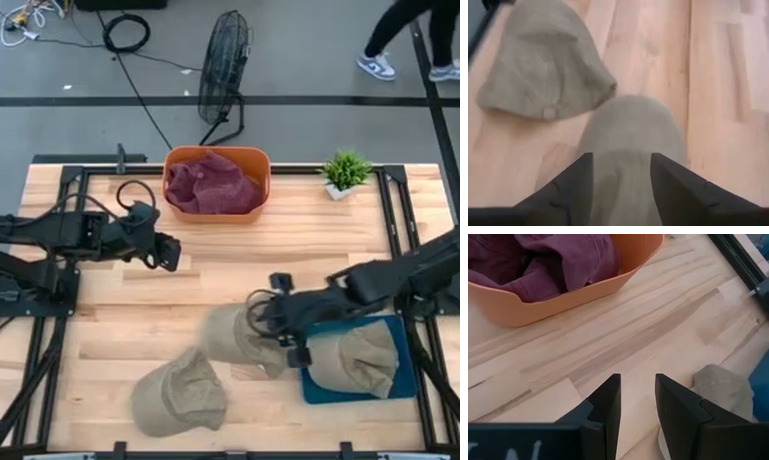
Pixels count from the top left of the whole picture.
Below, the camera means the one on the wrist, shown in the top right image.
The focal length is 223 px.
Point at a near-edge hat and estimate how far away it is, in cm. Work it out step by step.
Location: (546, 61)
Edges: (498, 49), (610, 73)
Span in the image = sqrt((610 - 498)^2 + (73 - 49)^2) = 115 px
Physical span: about 14.3 cm
Depth = focal length * physical span / span in the image = 223 * 14.3 / 115 = 27.7 cm
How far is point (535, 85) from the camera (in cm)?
28.5
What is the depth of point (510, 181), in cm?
27.4
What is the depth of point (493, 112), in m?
0.310
